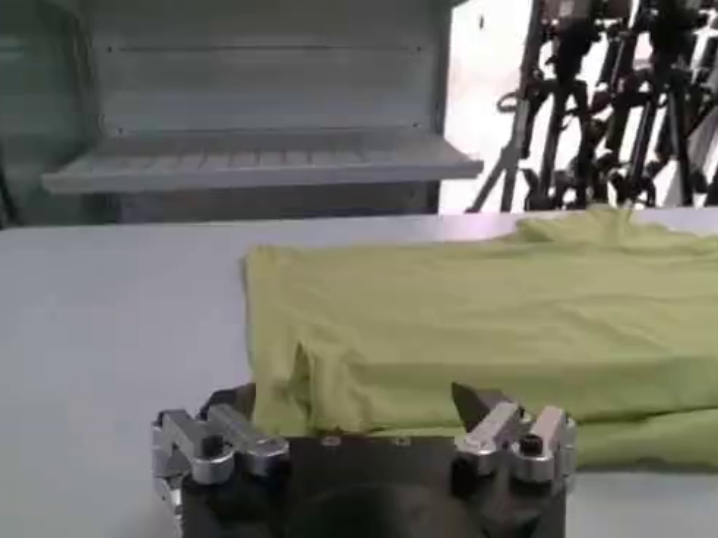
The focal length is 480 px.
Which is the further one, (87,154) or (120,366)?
(87,154)

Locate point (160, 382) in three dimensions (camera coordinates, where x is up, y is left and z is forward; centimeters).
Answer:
(-6.9, 12.2, 28.6)

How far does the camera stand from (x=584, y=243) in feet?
1.63

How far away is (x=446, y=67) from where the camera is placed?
1.29m

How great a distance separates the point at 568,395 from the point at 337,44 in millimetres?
1142

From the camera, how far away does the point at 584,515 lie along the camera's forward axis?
0.22 m

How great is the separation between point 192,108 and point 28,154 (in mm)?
437

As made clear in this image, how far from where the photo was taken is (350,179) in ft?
3.31

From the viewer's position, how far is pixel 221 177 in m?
0.96

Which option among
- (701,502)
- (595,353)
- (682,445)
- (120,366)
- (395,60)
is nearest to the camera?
(701,502)

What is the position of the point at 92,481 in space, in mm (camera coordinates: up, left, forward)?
(-102, 127, 220)

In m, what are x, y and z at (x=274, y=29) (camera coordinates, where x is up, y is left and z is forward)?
(0.588, 0.211, 1.179)

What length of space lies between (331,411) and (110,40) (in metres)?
1.21

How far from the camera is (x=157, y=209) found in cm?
127.0

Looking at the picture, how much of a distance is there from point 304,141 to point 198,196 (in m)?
0.33

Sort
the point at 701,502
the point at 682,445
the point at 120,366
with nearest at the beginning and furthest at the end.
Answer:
the point at 701,502
the point at 682,445
the point at 120,366

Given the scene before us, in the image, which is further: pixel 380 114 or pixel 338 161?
pixel 380 114

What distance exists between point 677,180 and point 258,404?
152.3 cm

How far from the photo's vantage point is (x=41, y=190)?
0.92m

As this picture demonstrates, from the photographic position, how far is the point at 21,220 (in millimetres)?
845

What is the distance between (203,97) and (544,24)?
0.84 metres

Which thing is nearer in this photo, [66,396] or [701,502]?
[701,502]

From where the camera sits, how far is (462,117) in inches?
54.77
